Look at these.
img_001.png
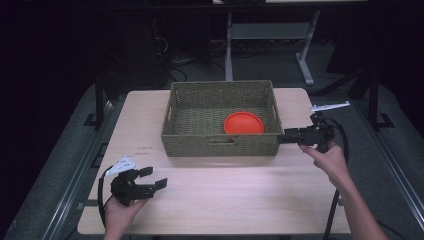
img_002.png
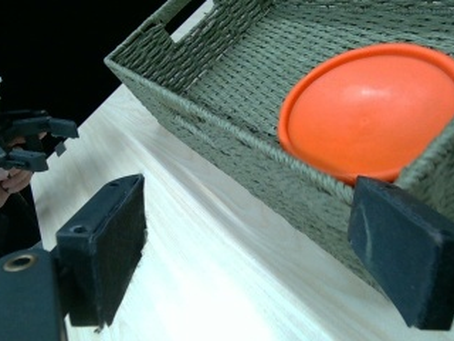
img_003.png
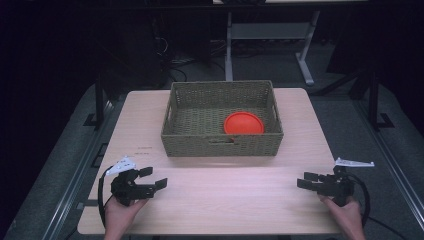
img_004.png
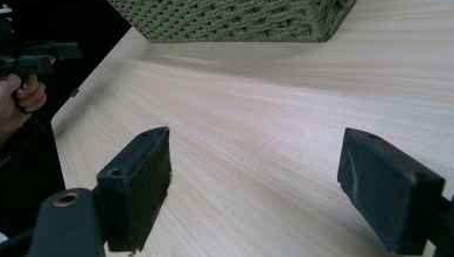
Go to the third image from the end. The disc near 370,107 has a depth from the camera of 262 millimeters.
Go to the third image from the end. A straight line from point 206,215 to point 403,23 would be 286 millimeters long.
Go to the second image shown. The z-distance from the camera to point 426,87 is 250 millimeters.
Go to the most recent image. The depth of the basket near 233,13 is 227 millimeters.
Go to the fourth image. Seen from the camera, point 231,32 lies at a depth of 255 millimeters.
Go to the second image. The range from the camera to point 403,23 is 325 millimeters.
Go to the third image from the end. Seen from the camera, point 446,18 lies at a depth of 302 millimeters.
